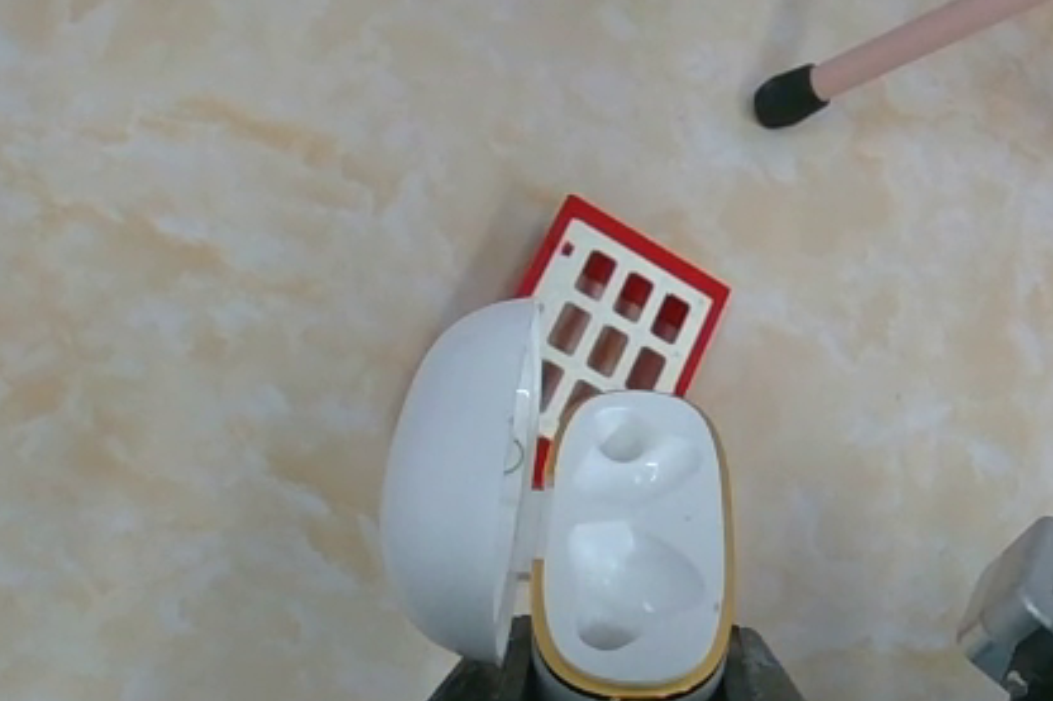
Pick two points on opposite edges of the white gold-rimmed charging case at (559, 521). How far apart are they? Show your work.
Actual size ≈ 4.8 cm
Opposite edges: (415, 377), (718, 680)
Size in pixels = √((718 - 415)² + (680 - 377)²) = 429 px
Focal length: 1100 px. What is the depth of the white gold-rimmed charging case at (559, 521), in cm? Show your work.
Depth = focal length · actual size / size in pixels = 1100 · 4.8 / 429 = 12.3 cm
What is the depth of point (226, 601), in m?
0.329
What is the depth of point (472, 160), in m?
0.388
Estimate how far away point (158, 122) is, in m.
0.352
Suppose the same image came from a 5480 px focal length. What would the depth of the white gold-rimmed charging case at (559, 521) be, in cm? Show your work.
Depth = focal length · actual size / size in pixels = 5480 · 4.8 / 429 = 61.3 cm
